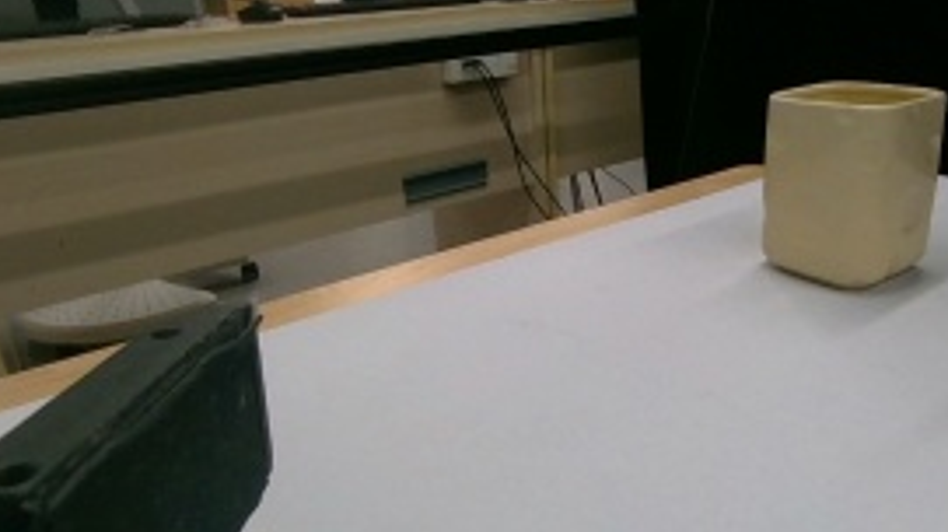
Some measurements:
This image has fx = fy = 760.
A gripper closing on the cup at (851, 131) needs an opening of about 3.9 inches.
